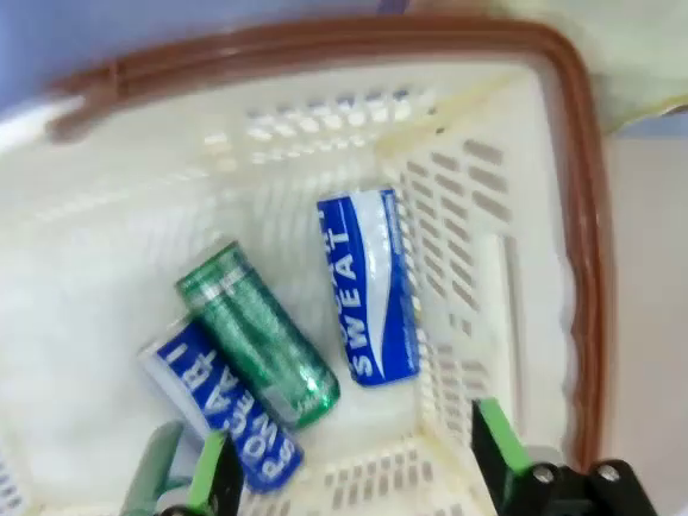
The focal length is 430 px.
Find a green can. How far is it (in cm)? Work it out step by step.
Position in the image: (263, 339)
Opposite edges: (203, 263), (318, 419)
Apparent size = sqrt((318 - 203)^2 + (419 - 263)^2) = 194 px
Real size: about 12.8 cm
Distance = focal length * real size / apparent size = 430 * 12.8 / 194 = 28.4 cm
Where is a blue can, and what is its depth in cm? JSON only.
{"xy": [368, 287], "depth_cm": 26.8}
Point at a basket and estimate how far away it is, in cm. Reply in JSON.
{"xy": [585, 227], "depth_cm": 12.2}
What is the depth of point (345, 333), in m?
0.29
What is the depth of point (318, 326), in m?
0.32
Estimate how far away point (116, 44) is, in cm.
24.8
